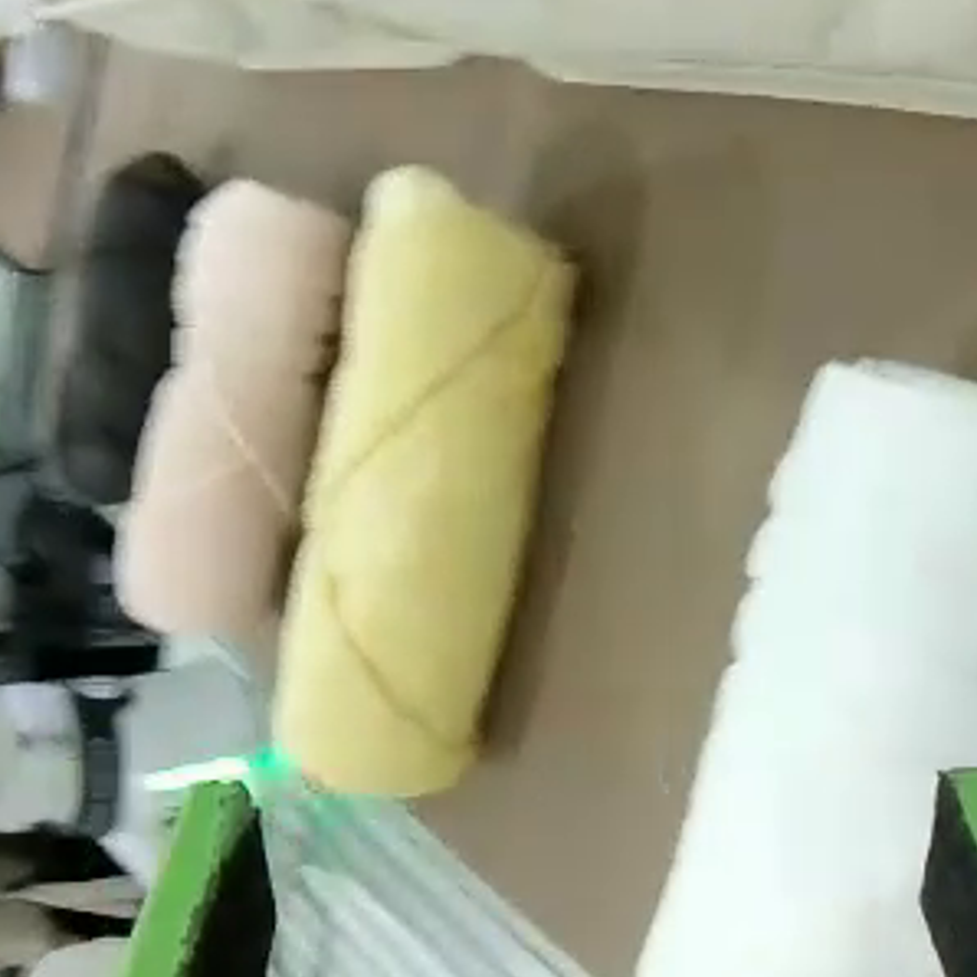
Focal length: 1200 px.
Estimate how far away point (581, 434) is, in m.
0.432
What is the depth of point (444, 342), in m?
0.392
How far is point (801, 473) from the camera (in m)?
0.269
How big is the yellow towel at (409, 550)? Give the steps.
True size ≈ 21.7 cm
Endpoints: (363, 791), (476, 208)
Apparent size = √((476 - 363)² + (791 - 208)²) = 594 px
